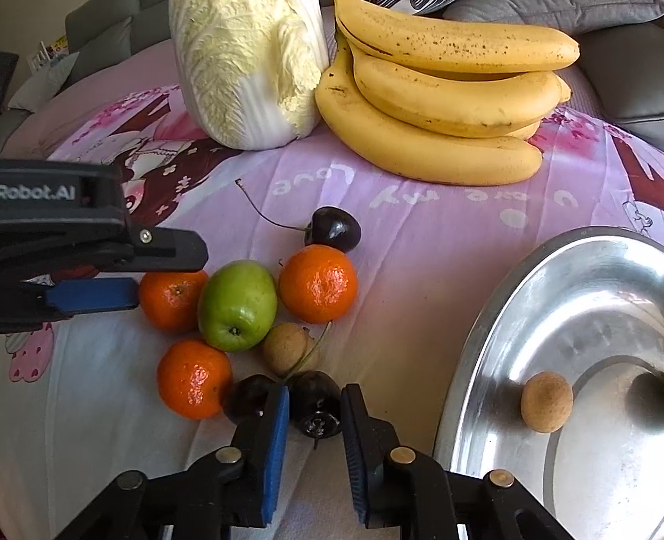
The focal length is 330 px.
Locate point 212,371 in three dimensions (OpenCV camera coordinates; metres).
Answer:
(-0.051, 0.043, 0.129)

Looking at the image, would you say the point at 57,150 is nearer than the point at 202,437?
No

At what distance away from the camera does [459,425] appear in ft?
0.313

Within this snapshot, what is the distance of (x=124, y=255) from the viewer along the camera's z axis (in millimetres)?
101

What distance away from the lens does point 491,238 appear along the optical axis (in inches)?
6.86

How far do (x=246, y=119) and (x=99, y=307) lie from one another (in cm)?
15.8

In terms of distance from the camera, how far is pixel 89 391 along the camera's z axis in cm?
14.8

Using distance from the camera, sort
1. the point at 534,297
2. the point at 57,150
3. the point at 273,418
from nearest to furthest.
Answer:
the point at 273,418 → the point at 534,297 → the point at 57,150

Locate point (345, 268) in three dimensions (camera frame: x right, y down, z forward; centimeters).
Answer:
(0.6, -0.1, 15.2)

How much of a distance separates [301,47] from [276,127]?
78mm

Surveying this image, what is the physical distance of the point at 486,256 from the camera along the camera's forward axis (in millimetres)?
167

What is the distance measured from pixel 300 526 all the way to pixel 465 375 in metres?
0.090

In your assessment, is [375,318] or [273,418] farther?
[375,318]

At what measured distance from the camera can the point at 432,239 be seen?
0.180 meters

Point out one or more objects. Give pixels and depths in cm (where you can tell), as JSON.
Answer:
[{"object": "pink cartoon-printed cloth", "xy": [438, 246], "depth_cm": 17.6}, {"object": "cabbage", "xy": [247, 38], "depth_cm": 15.5}, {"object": "grey sofa", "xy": [108, 32]}]

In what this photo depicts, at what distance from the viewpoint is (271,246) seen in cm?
19.0

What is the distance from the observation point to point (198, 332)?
163mm

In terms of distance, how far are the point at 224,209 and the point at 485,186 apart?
18.2 centimetres
